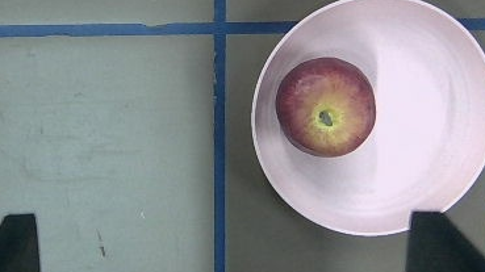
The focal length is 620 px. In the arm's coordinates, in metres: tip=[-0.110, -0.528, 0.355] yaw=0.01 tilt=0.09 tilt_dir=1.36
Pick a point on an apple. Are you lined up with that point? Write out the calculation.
Apple: pixel (326, 111)
Going straight down, the gripper lands at: (193, 74)
Gap right in the image ≈ 0.094 m
Gap up in the image ≈ -0.020 m
Image right, in the arm's axes = (cos(yaw), sin(yaw)) = (cos(0.01), sin(0.01)) = (1.000, 0.010)
Image up, in the arm's axes = (-sin(yaw), cos(yaw)) = (-0.010, 1.000)
Move = gap right * image right + gap up * image up = 0.094 * (1.000, 0.010) + (-0.020) * (-0.010, 1.000) = (0.094, -0.019) m
Goal = tip + move = (-0.110, -0.528) + (0.094, -0.019) = (-0.016, -0.547) m
Distance to move = sqrt(0.094^2 + (-0.019)^2) = 0.096 m
Lined up (within 0.02 m)? 0.096 >= 0.02, so no
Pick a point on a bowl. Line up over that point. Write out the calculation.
Bowl: pixel (425, 153)
Going straight down, the gripper lands at: (193, 74)
Gap right in the image ≈ 0.193 m
Gap up in the image ≈ -0.069 m
Image right, in the arm's axes = (cos(yaw), sin(yaw)) = (cos(0.01), sin(0.01)) = (1.000, 0.010)
Image up, in the arm's axes = (-sin(yaw), cos(yaw)) = (-0.010, 1.000)
Move = gap right * image right + gap up * image up = 0.193 * (1.000, 0.010) + (-0.069) * (-0.010, 1.000) = (0.194, -0.067) m
Goal = tip + move = (-0.110, -0.528) + (0.194, -0.067) = (0.084, -0.595) m
Distance to move = sqrt(0.194^2 + (-0.067)^2) = 0.205 m
Already lined up (within 0.02 m)? 0.205 >= 0.02, so no
